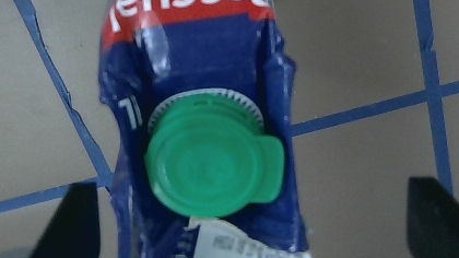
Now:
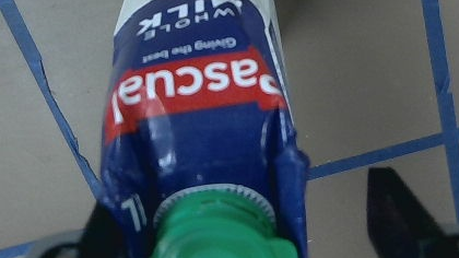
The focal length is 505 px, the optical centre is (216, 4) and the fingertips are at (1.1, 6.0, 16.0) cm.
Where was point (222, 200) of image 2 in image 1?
[213, 102]
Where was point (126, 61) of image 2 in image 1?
out of view
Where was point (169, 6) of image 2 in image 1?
out of view
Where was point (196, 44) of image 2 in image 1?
out of view
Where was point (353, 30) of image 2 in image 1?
out of view
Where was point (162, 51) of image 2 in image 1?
out of view
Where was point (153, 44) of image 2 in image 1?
out of view
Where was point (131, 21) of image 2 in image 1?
out of view
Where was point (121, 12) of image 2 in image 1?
out of view
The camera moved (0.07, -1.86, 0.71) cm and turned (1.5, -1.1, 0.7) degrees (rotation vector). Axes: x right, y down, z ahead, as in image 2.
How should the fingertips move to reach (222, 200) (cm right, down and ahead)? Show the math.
Match in image 1: (213, 102)
Lens distortion: small
With the camera's turn undone = (213, 102) rotated by (-1.5, 1.1, -0.7) degrees = (224, 116)
Parallax in y = 116 − 200 = -84 px
Pixels from centre = 116 − 4 = 112 px
Depth = (focal length × move down − pixels from centre × move ahead) / parallax = (505 × (-1.86) − 112 × 0.71) / (-84) = (-939.3 − 79.52) / (-84) = -1018.82 / (-84) = 12.1 cm
Right of the camera = (x − centre x) × depth / focal length = (222 − 216) × 12.1 / 505 = 0.1 cm
Down from the camera = (y − centre y) × depth / focal length = (200 − 4) × 12.1 / 505 = 4.7 cm
Offset = (right, down, depth) − fingertips = (0.1, 4.7, 12.1) − (1.1, 6.0, 16.0) = (-1.0, -1.3, -3.9) cm
Between the fingers? maybe
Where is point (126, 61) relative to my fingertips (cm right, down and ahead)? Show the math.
Match in image 1: out of view, so can't triangulate
Estimated depth ≈ 14.7 cm
Right of the camera = (x − centre x) × depth / focal length = (126 − 216) × 14.7 / 505 = -2.6 cm
Down from the camera = (y − centre y) × depth / focal length = (61 − 4) × 14.7 / 505 = 1.7 cm
Offset = (right, down, depth) − fingertips = (-2.6, 1.7, 14.7) − (1.1, 6.0, 16.0) = (-3.7, -4.3, -1.3) cm
Between the fingers? no
